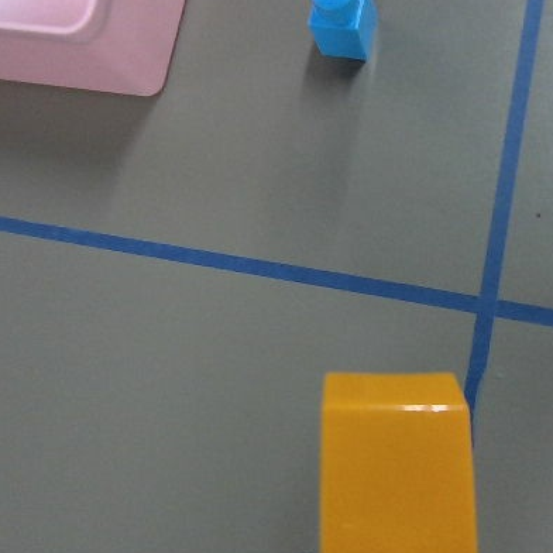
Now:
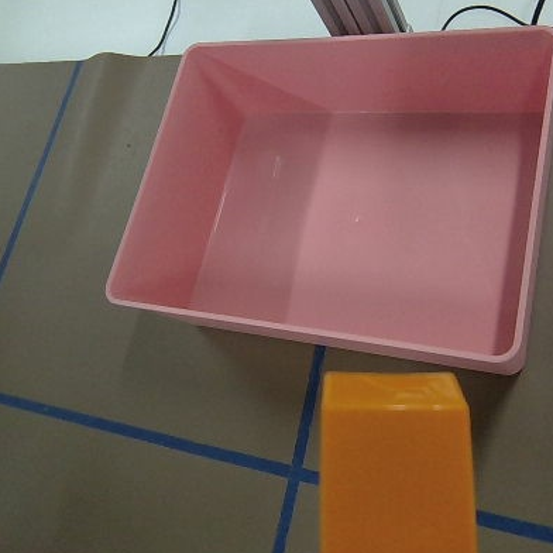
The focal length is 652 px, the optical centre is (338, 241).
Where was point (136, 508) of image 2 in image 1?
out of view
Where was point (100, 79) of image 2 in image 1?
out of view
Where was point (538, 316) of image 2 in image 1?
[186, 37]
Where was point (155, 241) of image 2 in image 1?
out of view
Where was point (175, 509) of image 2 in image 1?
out of view
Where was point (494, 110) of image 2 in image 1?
out of view
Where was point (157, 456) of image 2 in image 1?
out of view
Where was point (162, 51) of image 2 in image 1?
out of view
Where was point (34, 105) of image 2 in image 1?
out of view
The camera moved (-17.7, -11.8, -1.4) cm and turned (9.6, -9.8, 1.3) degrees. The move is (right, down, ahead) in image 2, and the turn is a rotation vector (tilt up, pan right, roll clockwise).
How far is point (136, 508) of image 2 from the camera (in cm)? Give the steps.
Match in image 1: out of view, so can't triangulate
Depth by eye ≈ 55.4 cm
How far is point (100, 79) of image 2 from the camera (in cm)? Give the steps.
Match in image 1: out of view, so can't triangulate
Depth by eye ≈ 77.0 cm
